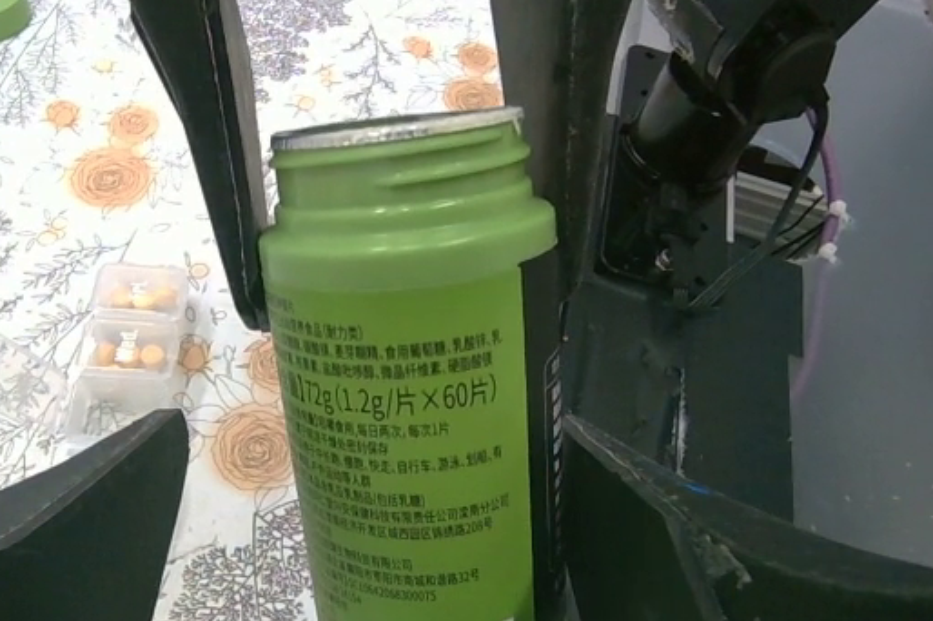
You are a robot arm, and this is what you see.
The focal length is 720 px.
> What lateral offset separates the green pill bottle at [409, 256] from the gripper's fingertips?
Best guess: 0.6 cm right.
